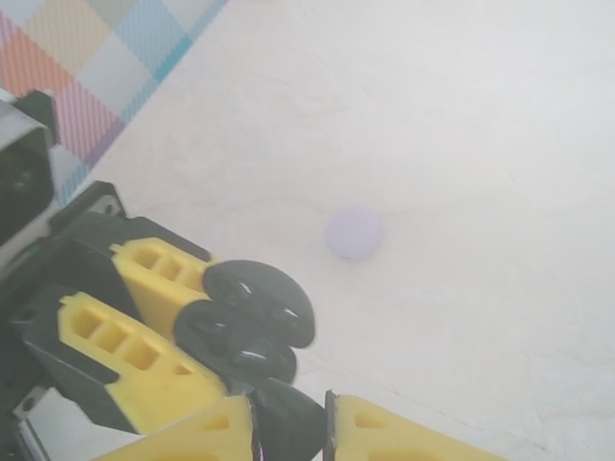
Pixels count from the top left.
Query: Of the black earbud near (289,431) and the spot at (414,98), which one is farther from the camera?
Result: the spot at (414,98)
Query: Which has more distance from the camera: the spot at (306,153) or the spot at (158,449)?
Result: the spot at (306,153)
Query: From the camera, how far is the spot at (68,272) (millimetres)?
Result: approximately 189 mm
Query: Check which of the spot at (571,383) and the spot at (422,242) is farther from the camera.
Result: the spot at (422,242)
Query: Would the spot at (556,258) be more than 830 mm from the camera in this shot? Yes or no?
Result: no
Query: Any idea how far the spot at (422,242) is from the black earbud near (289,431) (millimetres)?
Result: approximately 327 mm
